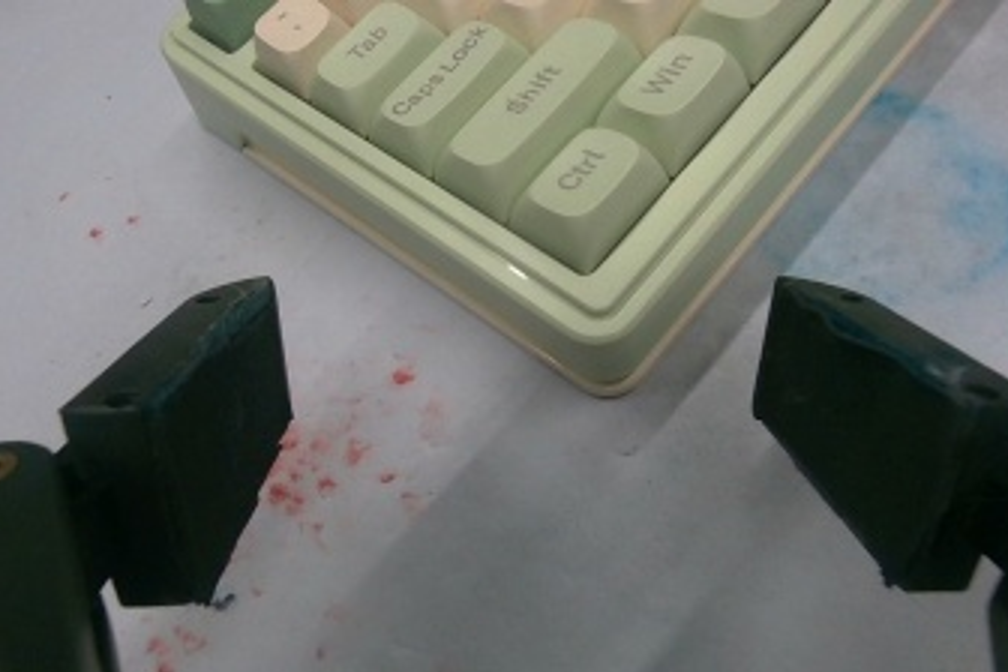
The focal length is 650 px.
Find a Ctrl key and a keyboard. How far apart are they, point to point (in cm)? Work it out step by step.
Ctrl key: at (583, 202), depth ≈ 10.3 cm
Keyboard: at (565, 145), depth ≈ 11.4 cm
Offset across the image ≈ 1.3 cm
Depth offset = 11.4 - 10.3 = 1.1 cm
Total distance = √(offset across the image² + depth offset²) = √(1.3² + 1.1²) = 1.7 cm
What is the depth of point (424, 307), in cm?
13.9
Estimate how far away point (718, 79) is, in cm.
10.8
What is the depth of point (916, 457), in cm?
7.2
